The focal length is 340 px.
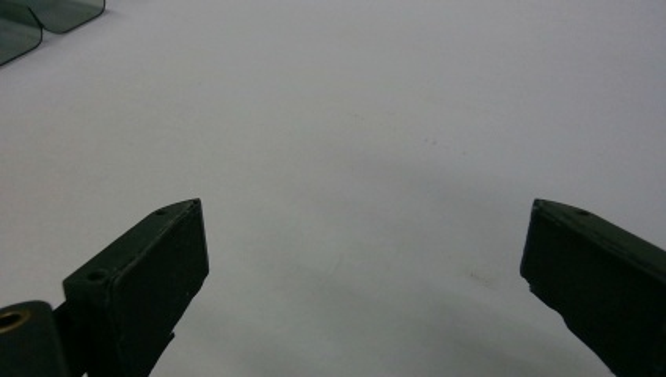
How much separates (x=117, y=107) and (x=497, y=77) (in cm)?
23.4

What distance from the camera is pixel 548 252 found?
0.263 feet

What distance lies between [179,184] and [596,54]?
0.26 m

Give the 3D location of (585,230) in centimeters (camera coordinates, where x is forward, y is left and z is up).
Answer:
(7.2, -5.4, -0.9)

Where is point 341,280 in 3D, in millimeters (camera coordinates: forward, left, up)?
(131, -4, -35)

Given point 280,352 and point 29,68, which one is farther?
point 29,68

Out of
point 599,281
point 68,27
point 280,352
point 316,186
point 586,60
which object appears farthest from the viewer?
point 68,27

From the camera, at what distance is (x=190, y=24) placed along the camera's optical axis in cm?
27.7

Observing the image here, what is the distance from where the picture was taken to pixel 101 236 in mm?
149

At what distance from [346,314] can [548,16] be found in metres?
0.27

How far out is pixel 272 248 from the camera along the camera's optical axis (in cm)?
14.1

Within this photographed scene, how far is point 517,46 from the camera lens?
22.8 centimetres

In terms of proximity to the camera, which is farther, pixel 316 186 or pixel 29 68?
pixel 29 68

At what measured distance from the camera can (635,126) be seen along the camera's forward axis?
0.17m

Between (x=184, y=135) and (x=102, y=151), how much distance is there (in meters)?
0.04

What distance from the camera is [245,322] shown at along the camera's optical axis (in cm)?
12.2

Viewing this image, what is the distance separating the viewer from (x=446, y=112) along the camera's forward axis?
0.19m
